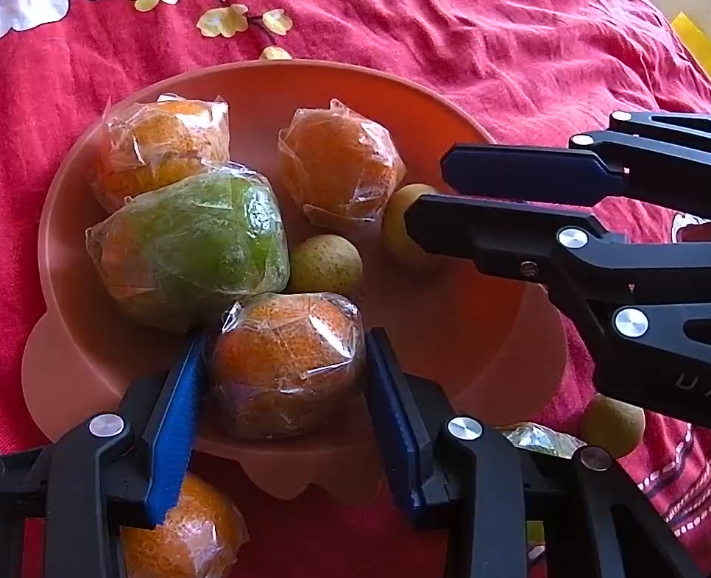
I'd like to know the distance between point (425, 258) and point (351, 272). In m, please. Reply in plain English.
0.024 m

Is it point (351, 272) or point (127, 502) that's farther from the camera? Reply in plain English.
Point (351, 272) is deeper.

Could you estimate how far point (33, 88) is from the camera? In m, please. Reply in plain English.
Its depth is about 0.129 m.

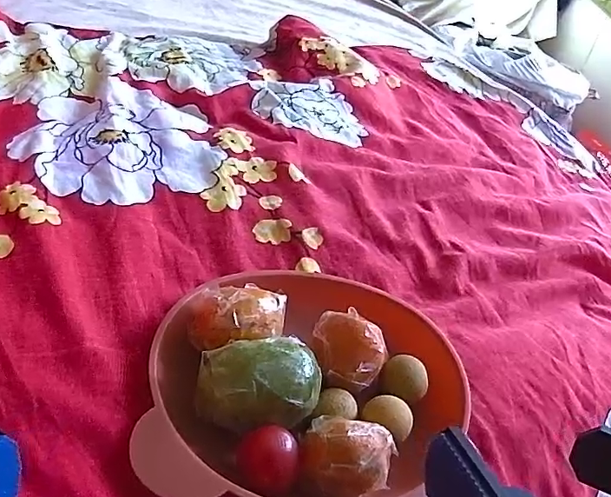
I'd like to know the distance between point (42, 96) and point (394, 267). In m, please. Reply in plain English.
0.295 m

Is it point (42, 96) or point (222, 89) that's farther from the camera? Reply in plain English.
Point (222, 89) is deeper.

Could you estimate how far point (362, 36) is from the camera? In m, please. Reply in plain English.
Its depth is about 0.776 m.

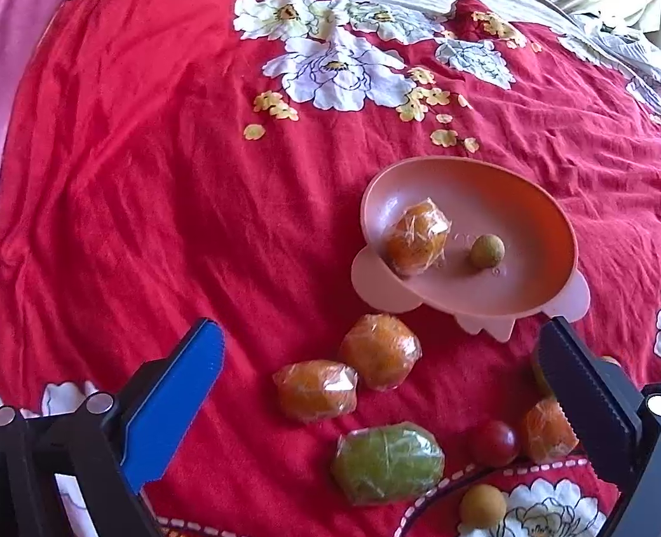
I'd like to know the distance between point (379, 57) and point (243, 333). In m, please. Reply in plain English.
0.318 m

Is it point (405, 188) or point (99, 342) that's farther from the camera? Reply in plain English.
Point (405, 188) is deeper.

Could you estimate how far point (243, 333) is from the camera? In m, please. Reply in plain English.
Its depth is about 0.219 m.

